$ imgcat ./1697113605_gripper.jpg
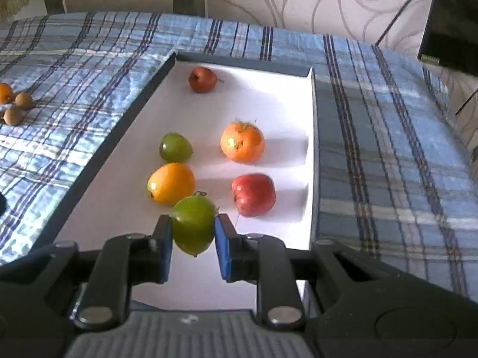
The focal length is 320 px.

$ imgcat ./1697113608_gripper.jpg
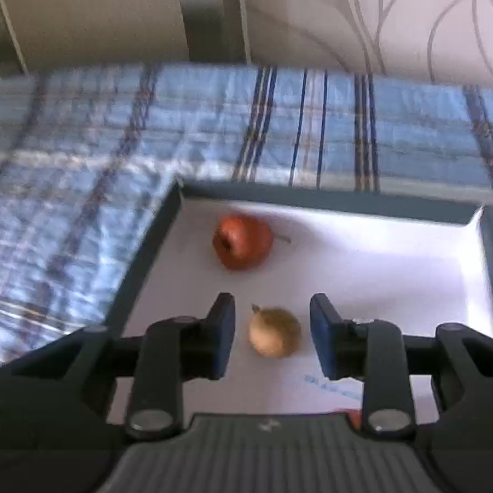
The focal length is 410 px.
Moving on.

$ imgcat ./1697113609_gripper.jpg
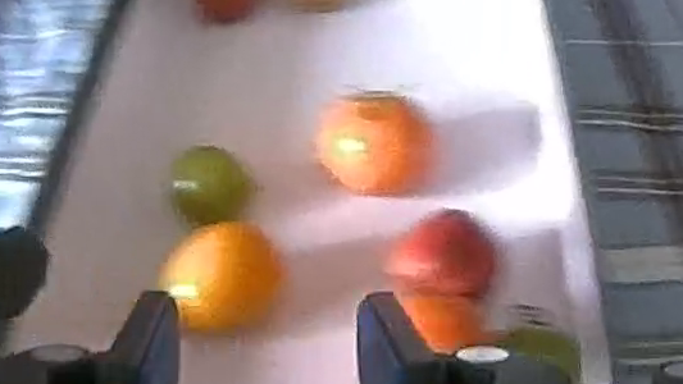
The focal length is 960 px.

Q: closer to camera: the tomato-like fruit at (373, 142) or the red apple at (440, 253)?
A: The closer one is the red apple.
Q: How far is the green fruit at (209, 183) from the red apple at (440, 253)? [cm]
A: Around 8.7 cm, point to point.
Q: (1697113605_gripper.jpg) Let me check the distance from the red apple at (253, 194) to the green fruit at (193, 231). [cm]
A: Close to 11.0 cm.
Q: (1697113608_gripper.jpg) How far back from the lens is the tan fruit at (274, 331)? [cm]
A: It's 17.9 cm away.
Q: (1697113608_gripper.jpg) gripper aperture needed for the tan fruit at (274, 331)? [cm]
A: Probably around 2.5 cm.
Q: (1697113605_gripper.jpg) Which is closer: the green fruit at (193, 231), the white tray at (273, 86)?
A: The closer one is the green fruit.
